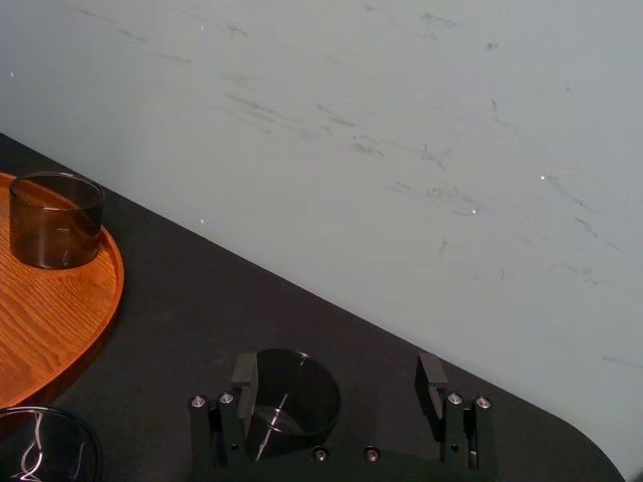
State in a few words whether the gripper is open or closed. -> Open
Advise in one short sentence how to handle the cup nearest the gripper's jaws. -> Grip it gently by its sides and keep it upright, as it may be breakable.
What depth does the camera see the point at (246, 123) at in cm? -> 41.5 centimeters.
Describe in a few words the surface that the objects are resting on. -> A dark, matte tabletop
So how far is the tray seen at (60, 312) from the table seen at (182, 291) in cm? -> 10.1 centimeters.
